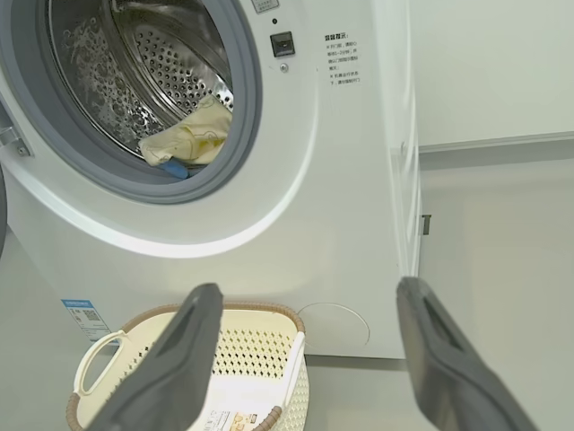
The spot at pixel (166, 238) and the spot at pixel (47, 365): which one is nearer to the camera?
A: the spot at pixel (166, 238) B: the spot at pixel (47, 365)
A
Is the spot at pixel (150, 124) less than 59 inches from the camera?
A: Yes B: No
A
Measure how far the spot at pixel (155, 396) and the spot at pixel (166, 238) are from each other.
A: 23.3 inches B: 33.0 inches
A
Measure how far the spot at pixel (47, 365) and the spot at pixel (533, 260) are from each other.
A: 383.5 inches B: 174.9 inches C: 36.4 inches D: 79.8 inches
C
